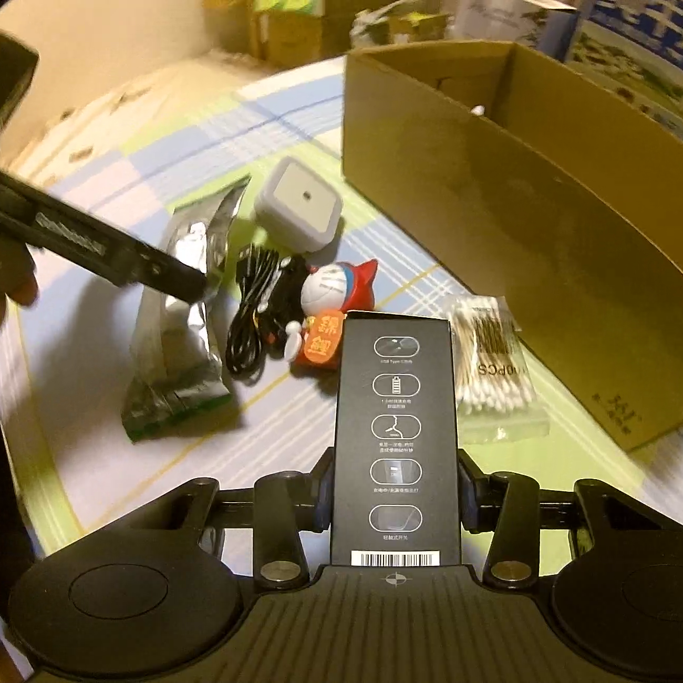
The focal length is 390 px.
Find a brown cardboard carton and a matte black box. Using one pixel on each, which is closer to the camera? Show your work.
Brown cardboard carton: pixel (637, 273), depth ≈ 16.0 cm
Matte black box: pixel (394, 515), depth ≈ 10.6 cm
Compare the depths: 10.6 < 16.0
Closer: matte black box
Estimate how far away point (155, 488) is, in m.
0.18
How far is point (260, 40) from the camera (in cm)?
98.7
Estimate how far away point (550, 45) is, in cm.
32.4
